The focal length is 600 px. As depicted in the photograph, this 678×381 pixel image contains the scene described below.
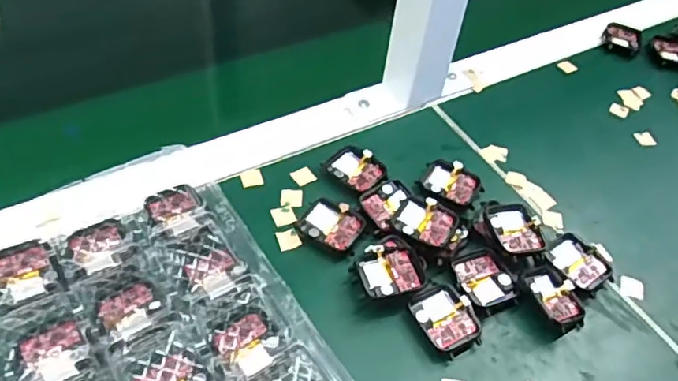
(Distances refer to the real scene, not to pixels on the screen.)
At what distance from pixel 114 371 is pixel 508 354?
236 mm

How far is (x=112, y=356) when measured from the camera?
13.34 inches

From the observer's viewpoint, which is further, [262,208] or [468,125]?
[468,125]

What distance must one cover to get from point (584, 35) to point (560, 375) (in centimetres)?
39.4

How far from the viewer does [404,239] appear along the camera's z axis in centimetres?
41.2

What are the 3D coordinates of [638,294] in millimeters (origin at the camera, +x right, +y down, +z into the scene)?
(210, 73, 419)

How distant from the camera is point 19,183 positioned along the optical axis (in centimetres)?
107.5

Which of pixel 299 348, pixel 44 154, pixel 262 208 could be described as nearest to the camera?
pixel 299 348

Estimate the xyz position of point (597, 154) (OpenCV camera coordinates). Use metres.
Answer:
(0.229, -0.032, 0.528)

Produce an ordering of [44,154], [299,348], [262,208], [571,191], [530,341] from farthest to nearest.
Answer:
[44,154]
[571,191]
[262,208]
[530,341]
[299,348]

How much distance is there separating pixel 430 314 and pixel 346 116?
194 millimetres

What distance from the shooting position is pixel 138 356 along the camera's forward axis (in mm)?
338

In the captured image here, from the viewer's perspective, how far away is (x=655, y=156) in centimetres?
52.0

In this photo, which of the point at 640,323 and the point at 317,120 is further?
the point at 317,120

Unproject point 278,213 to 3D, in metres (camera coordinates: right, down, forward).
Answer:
(-0.044, 0.017, 0.437)

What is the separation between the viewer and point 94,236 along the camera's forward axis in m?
0.392

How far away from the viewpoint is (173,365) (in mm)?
337

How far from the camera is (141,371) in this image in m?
0.334

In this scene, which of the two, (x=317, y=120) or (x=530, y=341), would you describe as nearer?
(x=530, y=341)

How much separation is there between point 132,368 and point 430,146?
11.12 inches

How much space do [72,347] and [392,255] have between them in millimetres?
201

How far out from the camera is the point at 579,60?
59.3 centimetres

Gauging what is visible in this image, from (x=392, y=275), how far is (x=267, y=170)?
0.443 feet
